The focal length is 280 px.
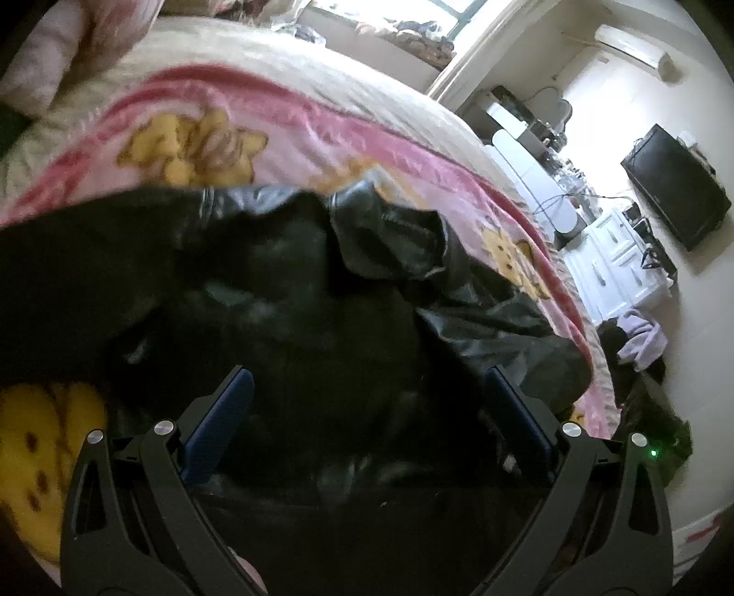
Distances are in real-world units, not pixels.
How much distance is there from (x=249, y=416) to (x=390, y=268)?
0.188 m

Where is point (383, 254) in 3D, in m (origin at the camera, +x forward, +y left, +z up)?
(0.281, -0.017, 0.038)

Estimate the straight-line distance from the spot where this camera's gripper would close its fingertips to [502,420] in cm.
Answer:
6.7

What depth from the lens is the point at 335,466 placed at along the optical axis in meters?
0.162

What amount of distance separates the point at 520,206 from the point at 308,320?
0.900 metres

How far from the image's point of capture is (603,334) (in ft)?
3.096

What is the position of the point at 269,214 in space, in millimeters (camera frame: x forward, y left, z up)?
(227, 83, 67)

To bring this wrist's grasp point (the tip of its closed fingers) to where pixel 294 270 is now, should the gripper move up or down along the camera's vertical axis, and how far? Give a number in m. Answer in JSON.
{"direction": "up", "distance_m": 0.053}

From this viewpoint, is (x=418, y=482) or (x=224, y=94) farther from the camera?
(x=224, y=94)

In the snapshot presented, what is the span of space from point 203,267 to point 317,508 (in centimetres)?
18.1

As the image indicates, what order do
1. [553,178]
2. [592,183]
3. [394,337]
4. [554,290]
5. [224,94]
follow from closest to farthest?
[394,337]
[224,94]
[554,290]
[592,183]
[553,178]

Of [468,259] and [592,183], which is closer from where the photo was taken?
[468,259]

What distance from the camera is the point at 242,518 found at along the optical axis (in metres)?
0.108

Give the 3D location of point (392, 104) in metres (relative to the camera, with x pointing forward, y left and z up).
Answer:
(0.793, -0.089, 0.629)

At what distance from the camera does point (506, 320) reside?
295mm

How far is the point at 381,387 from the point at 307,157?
1.032 ft

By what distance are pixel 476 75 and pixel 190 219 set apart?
2.801 metres

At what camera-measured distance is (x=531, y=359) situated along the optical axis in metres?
0.211

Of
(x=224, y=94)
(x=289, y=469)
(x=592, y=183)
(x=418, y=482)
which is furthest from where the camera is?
(x=592, y=183)

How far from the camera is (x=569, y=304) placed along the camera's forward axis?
19.99 inches

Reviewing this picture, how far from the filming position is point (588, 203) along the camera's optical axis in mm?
1270

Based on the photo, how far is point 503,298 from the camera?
0.364 metres

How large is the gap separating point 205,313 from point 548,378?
272 mm

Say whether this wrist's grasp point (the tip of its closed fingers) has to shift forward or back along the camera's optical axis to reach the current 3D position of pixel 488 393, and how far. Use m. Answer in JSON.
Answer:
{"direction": "back", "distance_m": 0.027}

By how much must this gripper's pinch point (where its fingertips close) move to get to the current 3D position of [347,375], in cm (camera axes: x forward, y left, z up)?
(7.8, 1.4, -2.8)

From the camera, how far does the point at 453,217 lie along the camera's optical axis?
462 mm

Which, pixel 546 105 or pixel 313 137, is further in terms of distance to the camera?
pixel 546 105
